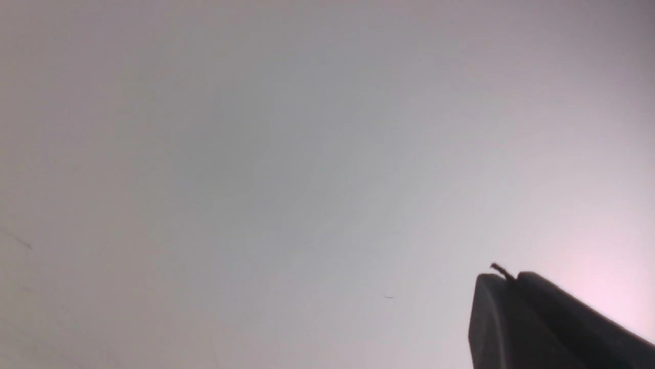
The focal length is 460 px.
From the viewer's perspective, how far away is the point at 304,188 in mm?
646

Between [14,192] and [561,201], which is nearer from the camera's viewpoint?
[14,192]

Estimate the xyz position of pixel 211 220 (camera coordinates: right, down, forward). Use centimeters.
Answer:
(-16.1, 4.1, 62.2)

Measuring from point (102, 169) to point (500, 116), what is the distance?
0.57m

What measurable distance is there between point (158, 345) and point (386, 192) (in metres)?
0.37

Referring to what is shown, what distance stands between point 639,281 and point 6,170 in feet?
3.04

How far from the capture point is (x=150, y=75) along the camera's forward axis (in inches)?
24.04

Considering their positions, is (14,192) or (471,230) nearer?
(14,192)

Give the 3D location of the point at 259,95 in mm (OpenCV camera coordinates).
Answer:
(-99, -130, 636)

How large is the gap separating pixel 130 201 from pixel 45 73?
192 millimetres

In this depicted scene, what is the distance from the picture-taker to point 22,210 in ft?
1.90

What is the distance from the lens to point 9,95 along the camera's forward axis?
579 mm

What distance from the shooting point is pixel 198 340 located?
620 mm

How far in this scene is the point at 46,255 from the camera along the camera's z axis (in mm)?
584

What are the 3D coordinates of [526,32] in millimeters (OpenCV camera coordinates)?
(299, -241, 709)

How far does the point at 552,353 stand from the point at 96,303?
62.5 centimetres

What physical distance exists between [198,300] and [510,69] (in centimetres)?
56.3

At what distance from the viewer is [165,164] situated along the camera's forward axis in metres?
0.61

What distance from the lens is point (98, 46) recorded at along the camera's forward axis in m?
0.60

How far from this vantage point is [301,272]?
64.5cm

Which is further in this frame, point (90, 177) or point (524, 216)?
point (524, 216)
